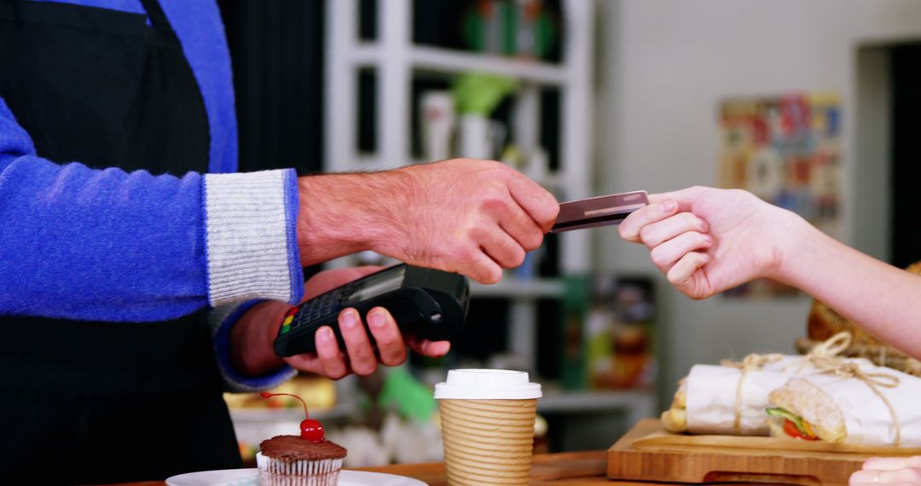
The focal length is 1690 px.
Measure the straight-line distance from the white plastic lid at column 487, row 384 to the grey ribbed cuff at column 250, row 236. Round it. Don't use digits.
twenty-two centimetres

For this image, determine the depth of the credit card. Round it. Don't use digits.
one hundred forty centimetres

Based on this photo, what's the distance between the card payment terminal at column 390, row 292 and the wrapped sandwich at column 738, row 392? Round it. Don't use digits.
thirty-six centimetres

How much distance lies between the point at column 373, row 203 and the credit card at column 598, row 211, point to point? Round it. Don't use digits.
twenty centimetres

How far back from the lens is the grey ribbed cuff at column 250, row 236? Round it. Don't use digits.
one hundred twenty-seven centimetres

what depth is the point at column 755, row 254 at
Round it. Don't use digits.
one hundred fifty-one centimetres

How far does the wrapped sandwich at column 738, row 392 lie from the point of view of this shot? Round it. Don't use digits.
one hundred fifty-four centimetres

